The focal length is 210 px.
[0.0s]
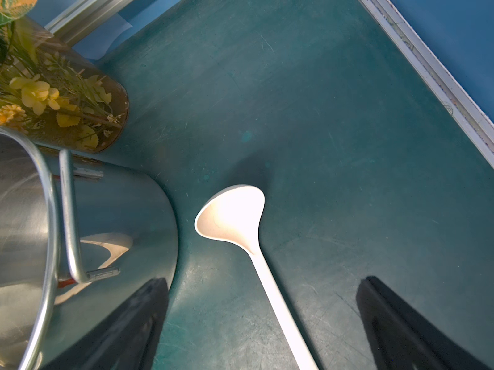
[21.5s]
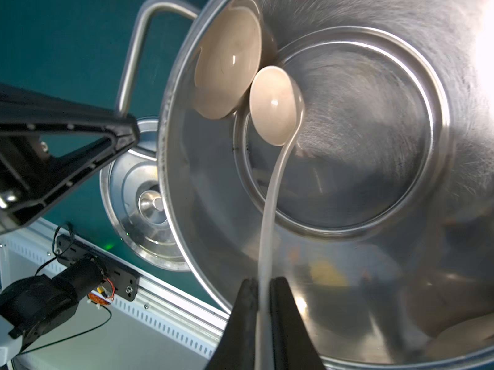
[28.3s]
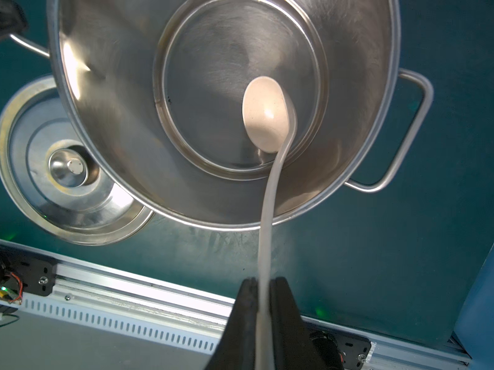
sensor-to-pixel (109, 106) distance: 20.3 cm
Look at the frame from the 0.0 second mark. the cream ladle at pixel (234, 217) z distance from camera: 27.2 cm
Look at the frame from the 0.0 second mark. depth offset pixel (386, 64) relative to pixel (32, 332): 11.3 cm
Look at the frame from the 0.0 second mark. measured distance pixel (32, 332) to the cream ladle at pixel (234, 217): 18.8 cm
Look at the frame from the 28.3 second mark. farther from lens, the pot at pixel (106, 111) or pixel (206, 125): pixel (206, 125)
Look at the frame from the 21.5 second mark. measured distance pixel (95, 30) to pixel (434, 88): 47.0 cm
